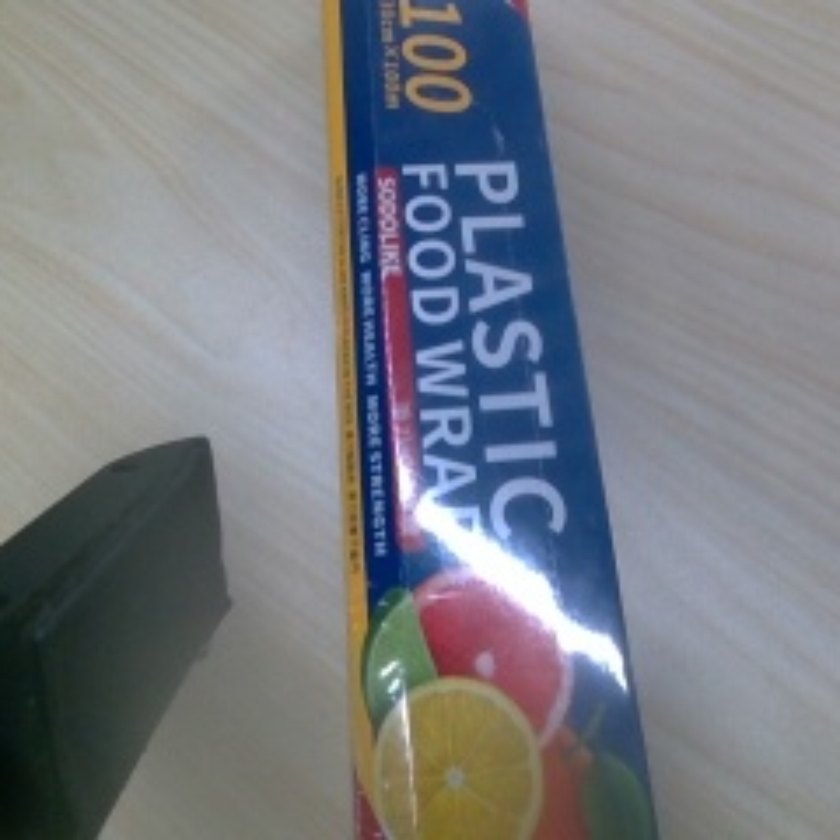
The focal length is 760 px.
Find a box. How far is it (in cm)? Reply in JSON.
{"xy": [498, 754], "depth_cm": 12.6}
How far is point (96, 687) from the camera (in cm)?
6.7
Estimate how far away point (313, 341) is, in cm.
21.5
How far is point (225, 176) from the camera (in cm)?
23.6
